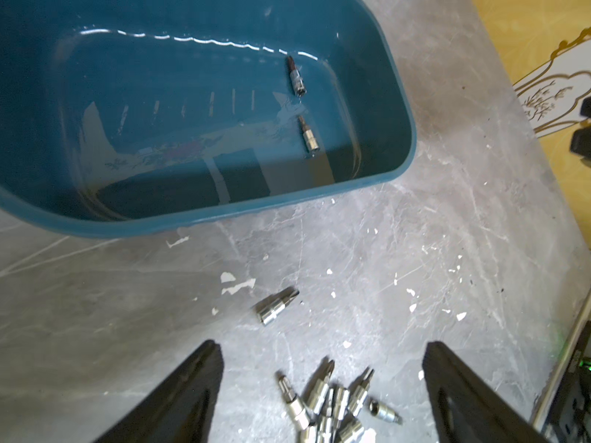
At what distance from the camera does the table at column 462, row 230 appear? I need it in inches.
approximately 11.4 in
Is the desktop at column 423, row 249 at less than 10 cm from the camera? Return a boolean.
false
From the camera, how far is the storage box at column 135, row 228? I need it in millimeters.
approximately 110 mm
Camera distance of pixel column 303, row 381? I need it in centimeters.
approximately 18.6 cm
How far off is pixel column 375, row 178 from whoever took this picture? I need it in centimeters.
approximately 16.3 cm
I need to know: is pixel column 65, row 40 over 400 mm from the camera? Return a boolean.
false
